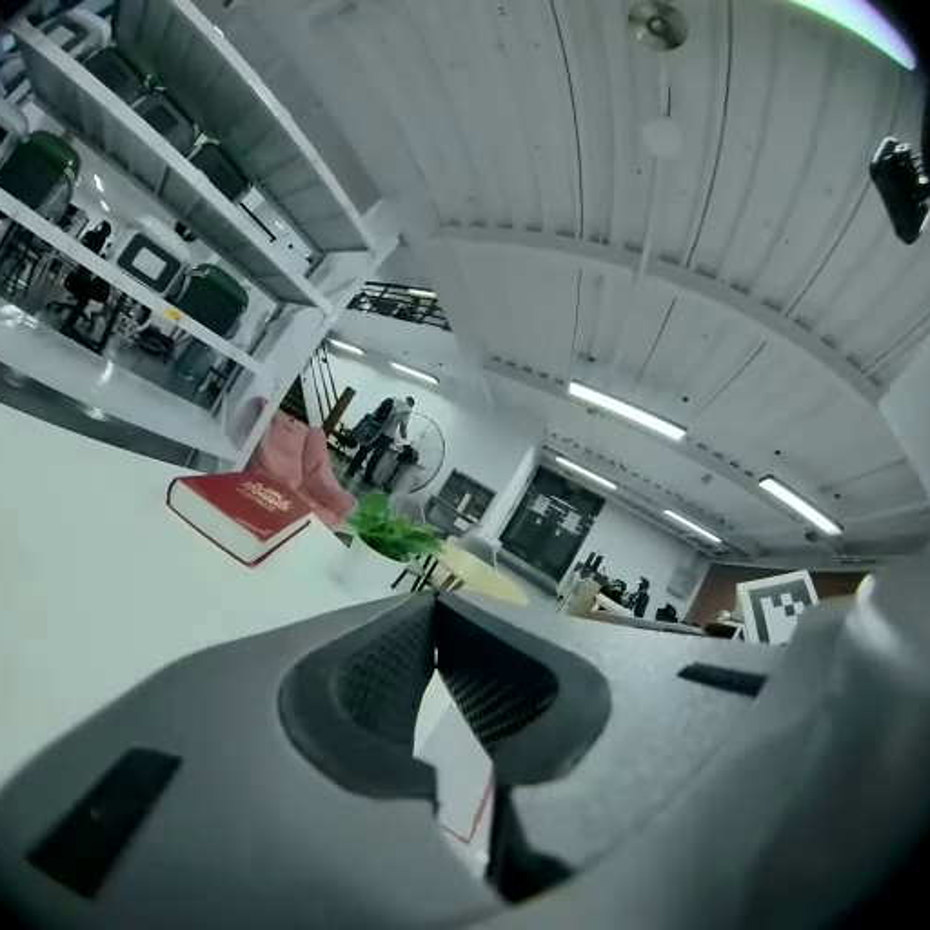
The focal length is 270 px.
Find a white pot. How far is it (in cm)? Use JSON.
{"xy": [366, 573], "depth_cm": 42.0}
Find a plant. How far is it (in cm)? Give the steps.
Position in the image: (391, 534)
Edge pixels: (359, 506), (424, 555)
Apparent size = √((424 − 359)² + (555 − 506)²) = 81 px
Actual size ≈ 13.9 cm
Distance from the camera = focal length × actual size ÷ apparent size = 270 × 13.9 ÷ 81 = 46.3 cm
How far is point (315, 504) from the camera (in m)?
1.67
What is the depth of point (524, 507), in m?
4.91
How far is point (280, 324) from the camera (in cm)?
142.9
